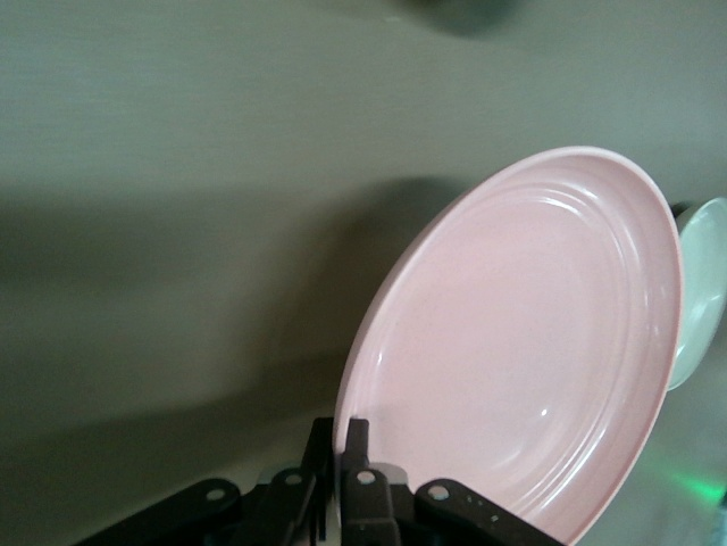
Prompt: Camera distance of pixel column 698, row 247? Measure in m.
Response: approximately 0.442 m

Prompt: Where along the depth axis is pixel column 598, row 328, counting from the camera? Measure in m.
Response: approximately 0.214 m

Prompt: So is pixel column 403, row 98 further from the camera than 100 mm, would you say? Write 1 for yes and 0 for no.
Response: 1

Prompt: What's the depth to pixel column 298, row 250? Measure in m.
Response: approximately 0.188 m

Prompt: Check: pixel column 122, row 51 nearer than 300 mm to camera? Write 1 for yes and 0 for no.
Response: 1

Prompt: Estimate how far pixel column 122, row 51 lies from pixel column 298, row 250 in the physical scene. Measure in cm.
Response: approximately 9.2 cm

